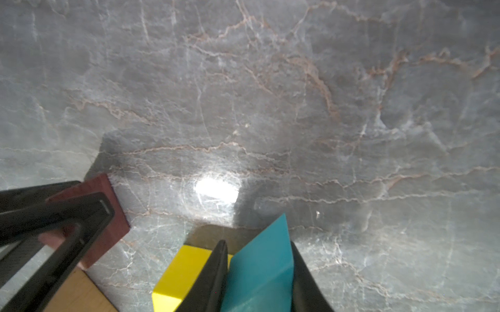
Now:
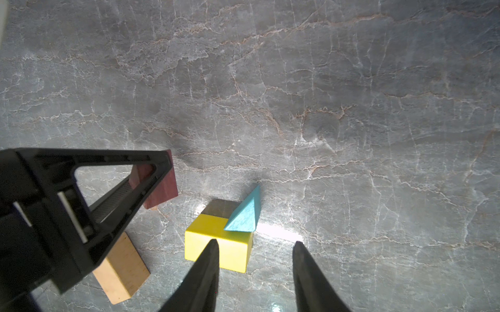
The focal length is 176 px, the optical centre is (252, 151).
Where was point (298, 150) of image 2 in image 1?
[366, 146]
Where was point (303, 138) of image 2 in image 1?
[381, 122]
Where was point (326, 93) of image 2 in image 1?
[455, 13]
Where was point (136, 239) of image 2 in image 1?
[93, 272]
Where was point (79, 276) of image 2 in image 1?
moved
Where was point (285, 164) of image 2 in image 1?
[336, 171]
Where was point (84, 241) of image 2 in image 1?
moved
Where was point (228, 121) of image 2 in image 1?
[224, 87]
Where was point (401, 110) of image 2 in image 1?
out of view
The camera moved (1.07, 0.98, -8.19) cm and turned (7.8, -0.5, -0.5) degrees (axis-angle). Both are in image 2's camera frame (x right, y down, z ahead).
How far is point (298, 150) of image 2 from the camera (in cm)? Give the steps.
In image 1: (366, 146)
Lens distortion: small
With the camera's turn undone = (366, 146) rotated by (-7.8, 0.5, 0.5) degrees = (369, 171)
Disparity in x = 369 - 298 = 71 px
Pixels from centre = 369 - 252 = 117 px
Depth = (focal length * move right - pixels from centre * move ahead) / disparity = (176 * 1.07 - 117 * (-8.19)) / 71 = (188.32 - (-958.23)) / 71 = 1146.55 / 71 = 16.1 cm
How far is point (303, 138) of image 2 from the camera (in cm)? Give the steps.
In image 1: (381, 122)
Lens distortion: small
With the camera's turn undone = (381, 122) rotated by (-7.8, 0.5, 0.5) degrees = (382, 147)
Disparity in x = 382 - 303 = 79 px
Pixels from centre = 382 - 252 = 130 px
Depth = (focal length * move right - pixels from centre * move ahead) / disparity = (176 * 1.07 - 130 * (-8.19)) / 79 = (188.32 - (-1064.7)) / 79 = 1253.02 / 79 = 15.9 cm
